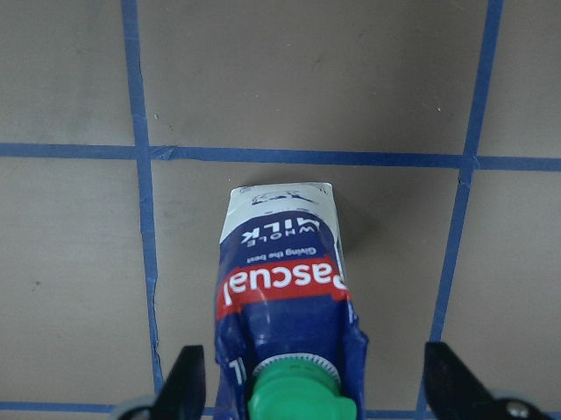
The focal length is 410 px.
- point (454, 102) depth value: 28.2 cm.
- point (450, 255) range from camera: 32.0 cm.
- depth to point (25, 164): 29.5 cm.
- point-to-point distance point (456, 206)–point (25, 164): 31.9 cm.
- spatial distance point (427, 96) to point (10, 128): 29.3 cm.
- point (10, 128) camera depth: 28.7 cm.
